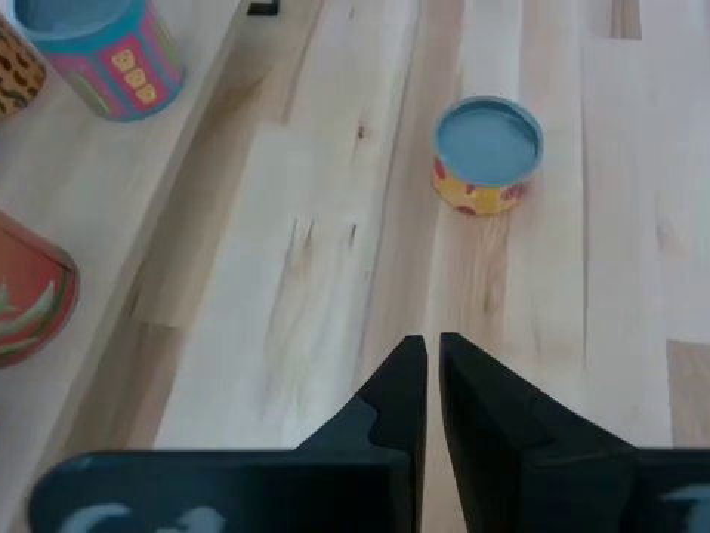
Depth-wise, of the lone can located at (490, 153) and the spot at pixel (206, 123), the nearer is the lone can located at (490, 153).
Depth-wise, of the spot at pixel (157, 256) and the spot at pixel (130, 444), the nearer is the spot at pixel (130, 444).
In this image, the depth of the spot at pixel (559, 236) is roughly 11.1 inches.
Looking through the camera, the spot at pixel (336, 357) is about 10.5 inches away.
